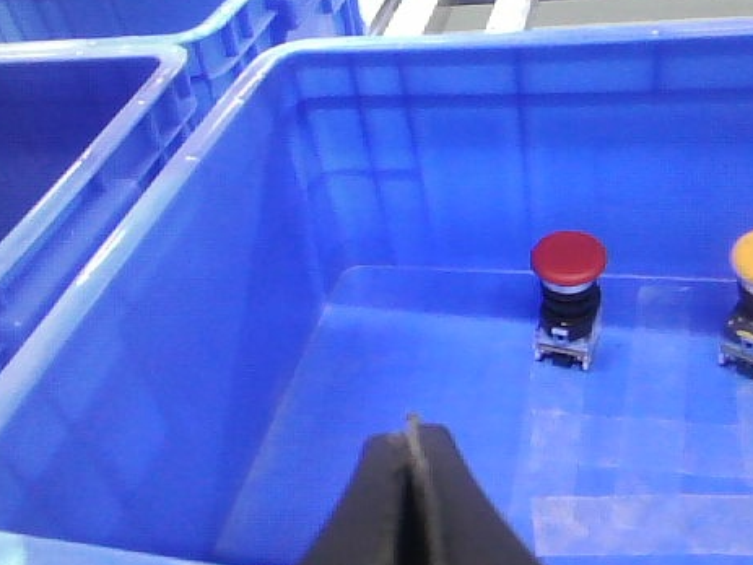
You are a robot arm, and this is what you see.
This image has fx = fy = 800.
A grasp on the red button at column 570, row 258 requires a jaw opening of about 0.036 metres.
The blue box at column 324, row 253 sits 0.517 metres from the camera.
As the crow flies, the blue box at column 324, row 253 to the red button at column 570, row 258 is 0.172 metres.
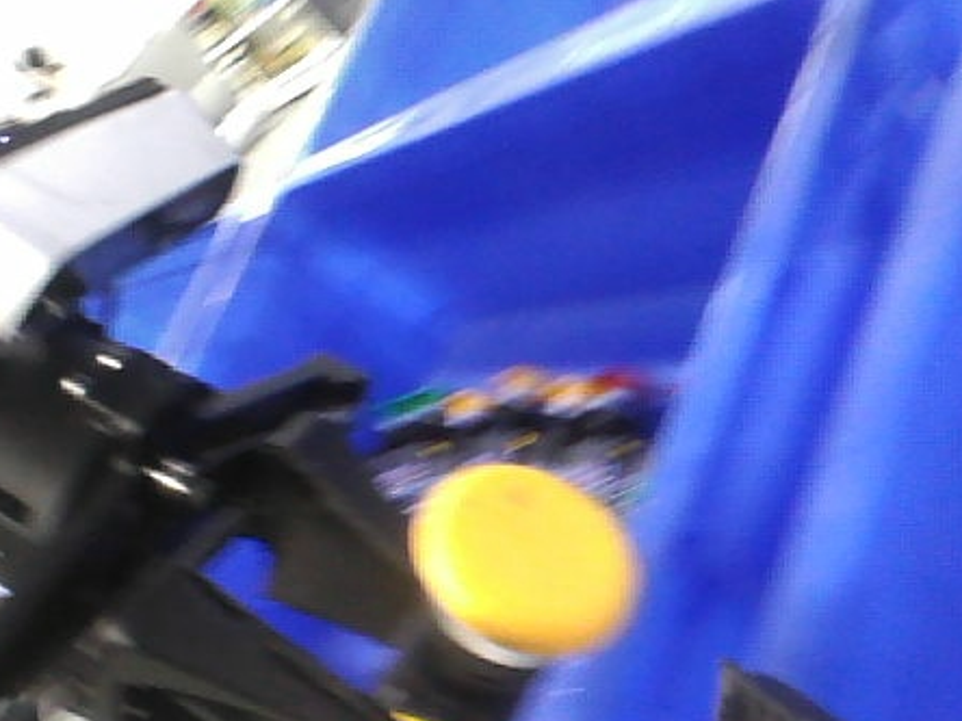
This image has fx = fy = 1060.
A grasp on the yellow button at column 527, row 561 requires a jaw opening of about 0.039 metres.
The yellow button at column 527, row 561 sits 0.179 metres from the camera.
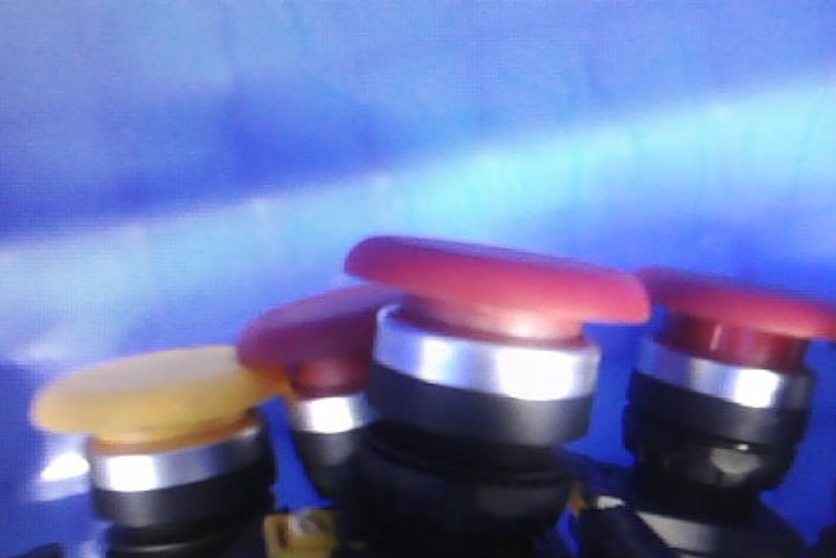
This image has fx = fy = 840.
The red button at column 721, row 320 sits 0.133 metres from the camera.
